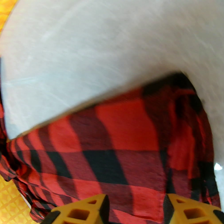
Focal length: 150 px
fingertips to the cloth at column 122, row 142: 38 mm
